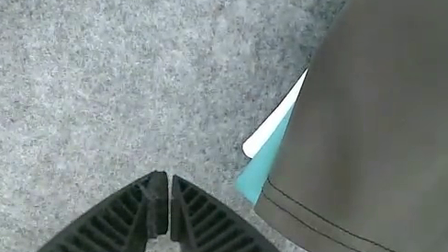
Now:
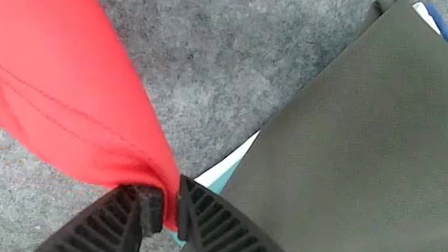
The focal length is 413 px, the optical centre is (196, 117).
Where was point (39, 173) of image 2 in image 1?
[100, 160]
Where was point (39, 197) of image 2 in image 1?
[104, 185]
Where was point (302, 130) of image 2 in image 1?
[358, 43]
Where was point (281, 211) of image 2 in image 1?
[354, 138]
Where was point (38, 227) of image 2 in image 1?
hidden
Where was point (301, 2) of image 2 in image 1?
out of view
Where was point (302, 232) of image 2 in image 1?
[383, 155]
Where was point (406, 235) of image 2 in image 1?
out of view
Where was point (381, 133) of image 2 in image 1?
out of view
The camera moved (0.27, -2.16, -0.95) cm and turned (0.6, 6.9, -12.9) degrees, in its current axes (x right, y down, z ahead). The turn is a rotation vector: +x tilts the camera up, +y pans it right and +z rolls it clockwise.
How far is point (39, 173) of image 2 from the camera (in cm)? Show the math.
Match in image 1: (100, 160)
Lens distortion: small
Corrected for the turn = (100, 160) rotated by (-0.6, -6.9, 12.9) degrees = (38, 137)
Disparity in y = 137 - 173 = -36 px
Pixels from centre = 137 - 117 = 20 px
Depth = (focal length * move down - pixels from centre * move ahead) / disparity = (413 * (-2.16) - 20 * (-0.95)) / (-36) = (-892.08 - (-19)) / (-36) = -873.08 / (-36) = 24.3 cm
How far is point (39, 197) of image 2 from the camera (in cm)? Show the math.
Match in image 1: (104, 185)
Lens distortion: small
Corrected for the turn = (104, 185) rotated by (-0.6, -6.9, 12.9) degrees = (36, 163)
Disparity in y = 163 - 197 = -34 px
Pixels from centre = 163 - 117 = 46 px
Depth = (focal length * move down - pixels from centre * move ahead) / disparity = (413 * (-2.16) - 46 * (-0.95)) / (-34) = (-892.08 - (-43.7)) / (-34) = -848.38 / (-34) = 25.0 cm
